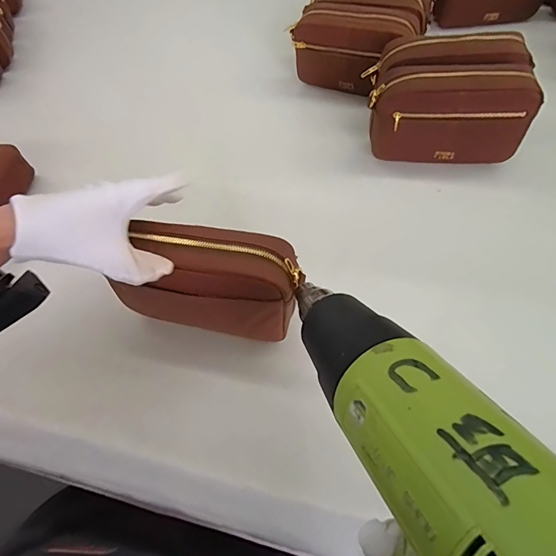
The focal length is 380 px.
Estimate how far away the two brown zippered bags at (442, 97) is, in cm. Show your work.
Edges: (368, 97), (543, 97)
True size ≈ 24.3 cm
Size in the image = 543 - 368 = 175 px
Depth = focal length × true size / size in the image = 380 × 24.3 / 175 = 52.8 cm
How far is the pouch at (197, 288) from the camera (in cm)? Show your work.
Edges: (108, 281), (290, 319)
True size ≈ 18.5 cm
Size in the image = √((290 - 108)² + (319 - 281)²) = 186 px
Depth = focal length × true size / size in the image = 380 × 18.5 / 186 = 37.8 cm
